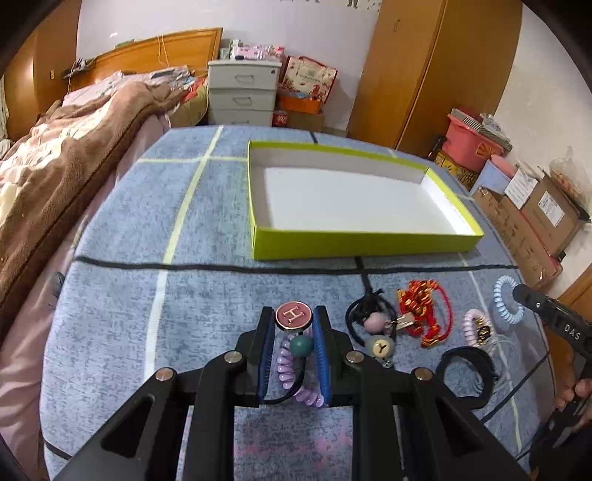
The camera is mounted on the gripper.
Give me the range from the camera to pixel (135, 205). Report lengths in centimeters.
18.8 cm

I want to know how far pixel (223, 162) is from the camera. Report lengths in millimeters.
256 mm

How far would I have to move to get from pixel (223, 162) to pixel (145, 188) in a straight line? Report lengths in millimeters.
100 mm

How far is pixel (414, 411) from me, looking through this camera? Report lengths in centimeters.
5.0 cm

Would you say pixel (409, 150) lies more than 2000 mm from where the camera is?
no

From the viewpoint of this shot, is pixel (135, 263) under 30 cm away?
yes

